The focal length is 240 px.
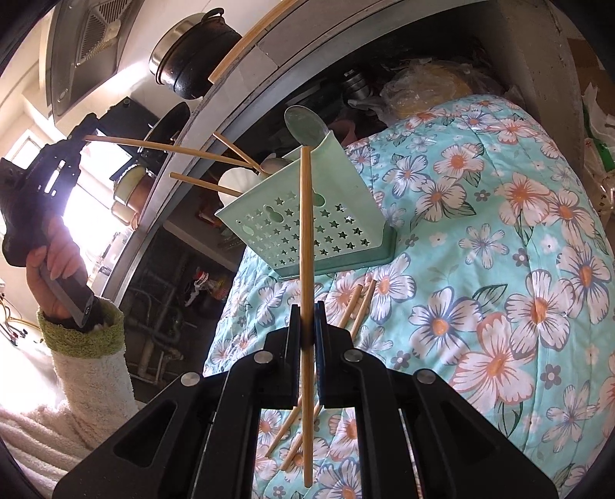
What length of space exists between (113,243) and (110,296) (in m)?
0.667

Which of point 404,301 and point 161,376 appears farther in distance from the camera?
point 161,376

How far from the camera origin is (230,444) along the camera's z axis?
0.041 m

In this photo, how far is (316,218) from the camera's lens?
0.797 ft

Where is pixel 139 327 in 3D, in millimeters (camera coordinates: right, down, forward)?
(-1100, 494, 1232)

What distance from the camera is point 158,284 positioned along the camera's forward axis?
1.360 m

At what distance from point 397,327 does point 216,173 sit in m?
1.257

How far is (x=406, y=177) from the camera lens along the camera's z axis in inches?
11.21

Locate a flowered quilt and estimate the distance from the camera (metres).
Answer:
(500,238), 0.157 metres

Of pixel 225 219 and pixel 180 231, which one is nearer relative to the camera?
pixel 225 219

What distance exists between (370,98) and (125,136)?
4.043 feet

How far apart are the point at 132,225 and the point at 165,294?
0.574 metres

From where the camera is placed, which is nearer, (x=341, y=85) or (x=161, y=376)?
(x=341, y=85)

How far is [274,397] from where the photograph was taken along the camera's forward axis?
0.066 metres

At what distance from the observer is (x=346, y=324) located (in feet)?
0.801

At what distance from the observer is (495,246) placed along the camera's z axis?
0.520ft

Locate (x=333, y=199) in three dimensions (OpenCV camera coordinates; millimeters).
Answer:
(26, -50, 216)

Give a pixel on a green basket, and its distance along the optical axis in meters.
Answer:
(345, 192), 0.209 meters

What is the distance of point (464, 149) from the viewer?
23.0cm
